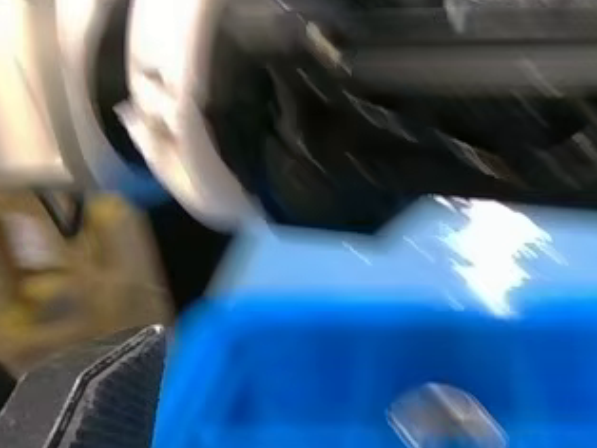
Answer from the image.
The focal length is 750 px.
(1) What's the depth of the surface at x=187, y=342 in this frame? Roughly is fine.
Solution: ~26 cm
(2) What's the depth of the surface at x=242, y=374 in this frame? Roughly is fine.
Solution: ~26 cm
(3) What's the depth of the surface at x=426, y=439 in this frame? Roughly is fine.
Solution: ~23 cm
